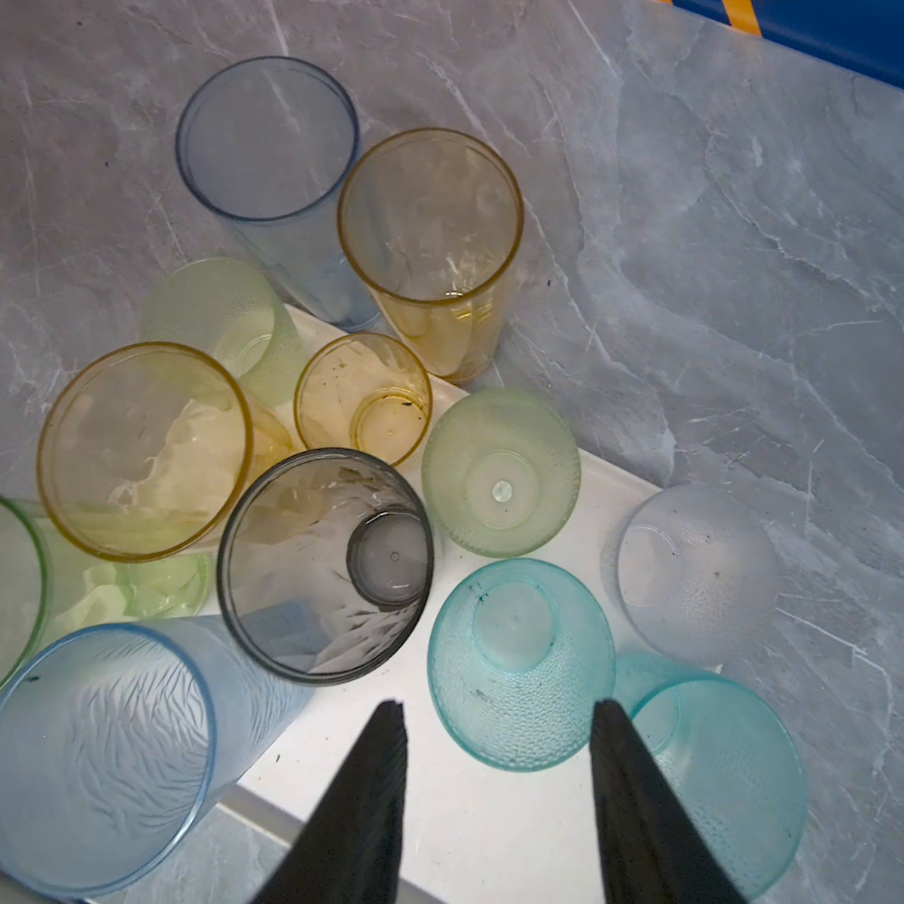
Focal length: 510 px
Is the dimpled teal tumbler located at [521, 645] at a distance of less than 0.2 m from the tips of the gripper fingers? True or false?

true

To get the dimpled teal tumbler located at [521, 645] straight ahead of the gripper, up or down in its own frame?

down

